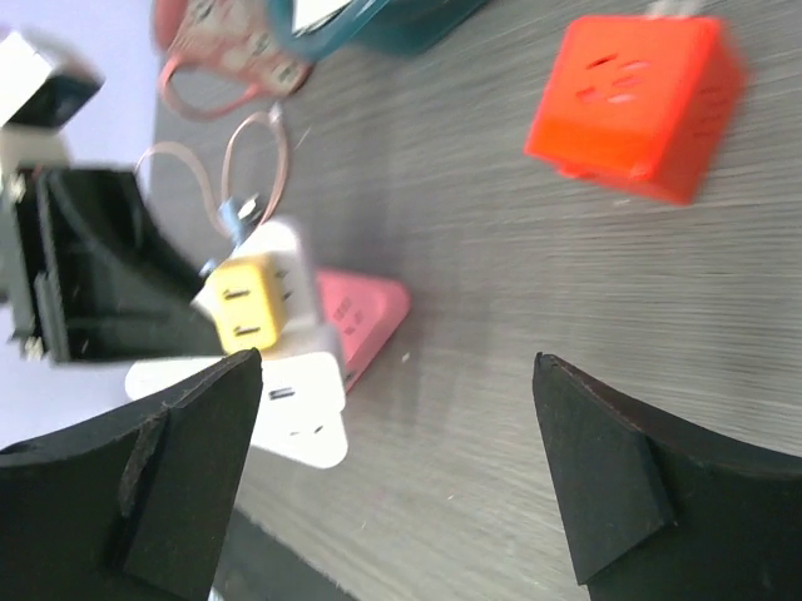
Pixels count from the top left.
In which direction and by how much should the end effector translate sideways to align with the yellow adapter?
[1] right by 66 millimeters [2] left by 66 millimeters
[2] left by 66 millimeters
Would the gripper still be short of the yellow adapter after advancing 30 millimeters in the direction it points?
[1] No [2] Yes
[2] Yes
